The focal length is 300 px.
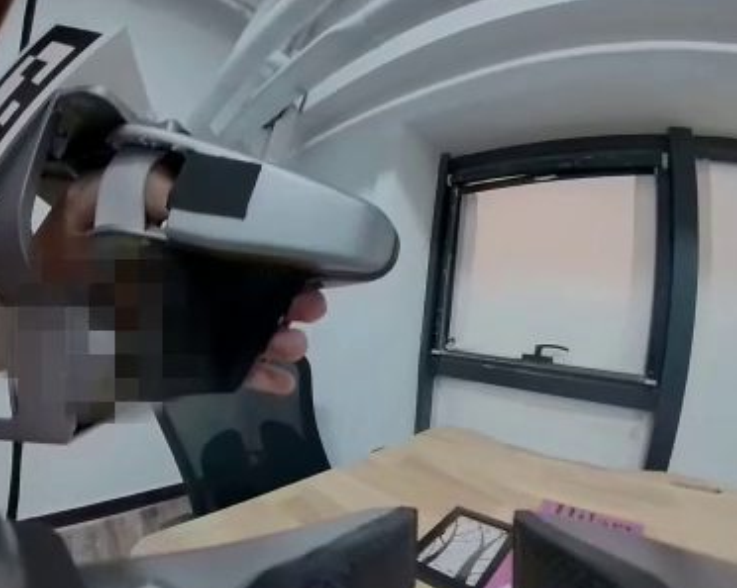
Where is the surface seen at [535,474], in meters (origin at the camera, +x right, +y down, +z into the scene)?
(0.331, 0.370, 0.473)

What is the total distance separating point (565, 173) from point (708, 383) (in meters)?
0.89

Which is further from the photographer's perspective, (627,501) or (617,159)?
(617,159)

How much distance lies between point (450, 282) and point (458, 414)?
1.868 feet

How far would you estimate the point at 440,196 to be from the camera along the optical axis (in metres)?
1.27

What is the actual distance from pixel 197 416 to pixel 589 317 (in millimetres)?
1258

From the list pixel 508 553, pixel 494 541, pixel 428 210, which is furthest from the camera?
pixel 428 210

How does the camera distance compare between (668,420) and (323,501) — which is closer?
(323,501)

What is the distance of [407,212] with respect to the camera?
117.8 centimetres

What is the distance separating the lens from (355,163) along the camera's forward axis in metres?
1.32

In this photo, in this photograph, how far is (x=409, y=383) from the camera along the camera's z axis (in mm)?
1186

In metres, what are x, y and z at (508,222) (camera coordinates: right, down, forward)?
(0.539, -0.308, 1.125)

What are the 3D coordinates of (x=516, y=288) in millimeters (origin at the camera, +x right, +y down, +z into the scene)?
(556, -40, 1063)

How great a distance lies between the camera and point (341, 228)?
10.6cm

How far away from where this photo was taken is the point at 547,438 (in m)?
0.86

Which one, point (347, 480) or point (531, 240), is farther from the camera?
point (531, 240)

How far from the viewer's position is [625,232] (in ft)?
2.60

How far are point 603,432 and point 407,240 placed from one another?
102.2cm

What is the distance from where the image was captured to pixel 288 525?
35.9cm

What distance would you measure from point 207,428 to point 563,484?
2.934 feet

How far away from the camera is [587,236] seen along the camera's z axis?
34.99 inches

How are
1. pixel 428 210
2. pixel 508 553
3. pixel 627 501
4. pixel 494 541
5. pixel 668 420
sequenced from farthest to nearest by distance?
pixel 428 210 → pixel 668 420 → pixel 627 501 → pixel 494 541 → pixel 508 553

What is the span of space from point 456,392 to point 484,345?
0.779 ft
